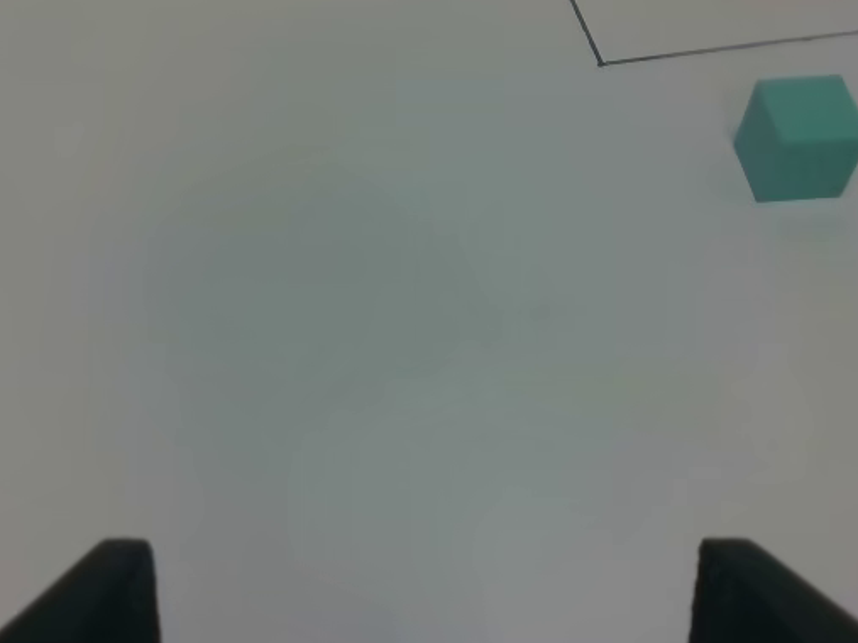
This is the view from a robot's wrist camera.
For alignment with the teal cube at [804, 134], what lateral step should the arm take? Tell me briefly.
Best guess: 0.176 m right.
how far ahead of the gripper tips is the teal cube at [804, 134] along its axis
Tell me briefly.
Still 0.353 m.
